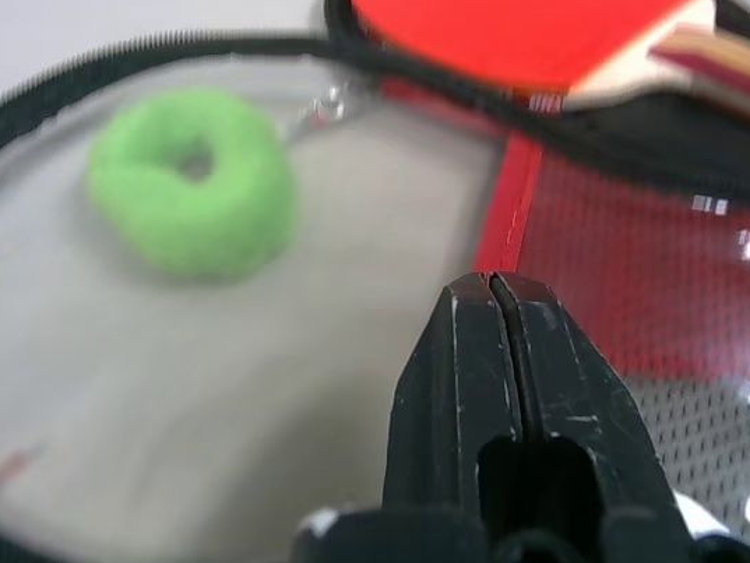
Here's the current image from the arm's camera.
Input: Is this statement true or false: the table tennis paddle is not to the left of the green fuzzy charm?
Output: true
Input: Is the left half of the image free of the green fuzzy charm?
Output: no
